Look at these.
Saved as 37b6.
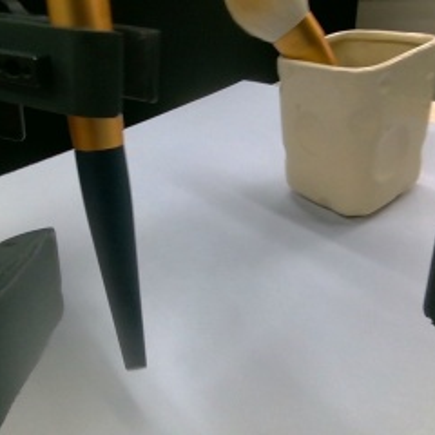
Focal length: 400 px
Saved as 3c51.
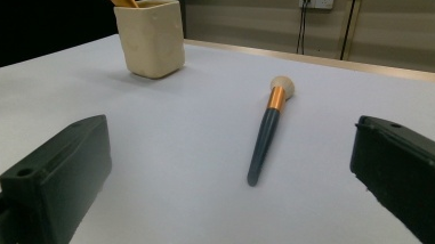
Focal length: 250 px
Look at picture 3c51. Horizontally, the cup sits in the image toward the left.
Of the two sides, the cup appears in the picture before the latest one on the right.
